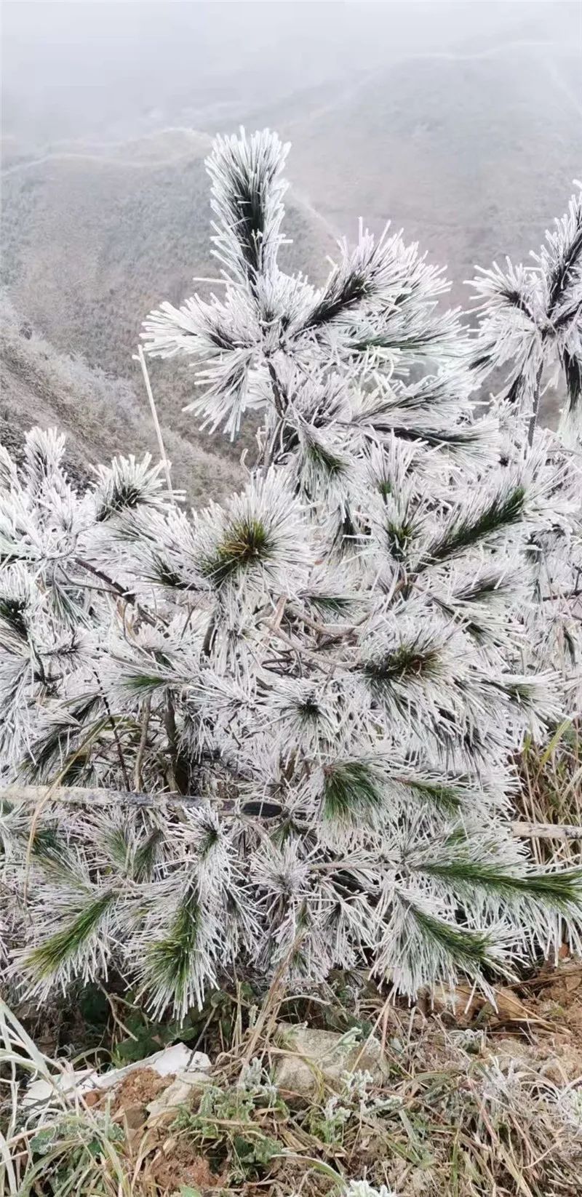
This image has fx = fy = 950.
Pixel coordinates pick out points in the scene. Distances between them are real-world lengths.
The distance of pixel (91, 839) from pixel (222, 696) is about 0.38 metres.
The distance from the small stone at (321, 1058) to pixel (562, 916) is 0.42 metres.
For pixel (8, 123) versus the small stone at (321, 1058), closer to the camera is the small stone at (321, 1058).
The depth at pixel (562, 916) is 1.40 metres.
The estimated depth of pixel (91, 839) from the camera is 1.51 metres.
